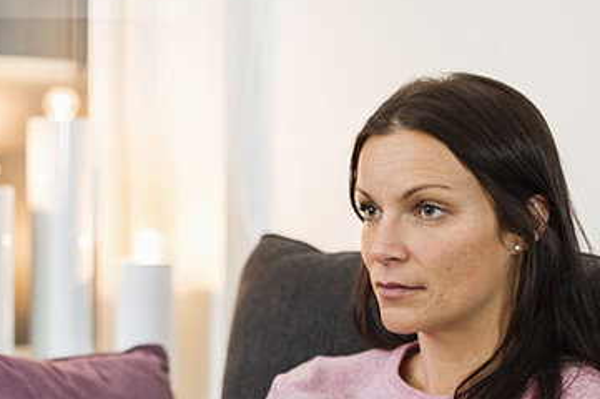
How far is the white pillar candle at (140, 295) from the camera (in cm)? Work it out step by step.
Edges: (142, 229), (142, 346)
True size: about 23.9 cm
Size in the image = 346 - 229 = 117 px
Focal length: about 1420 px
Distance = focal length * true size / size in the image = 1420 * 23.9 / 117 = 290.1 cm
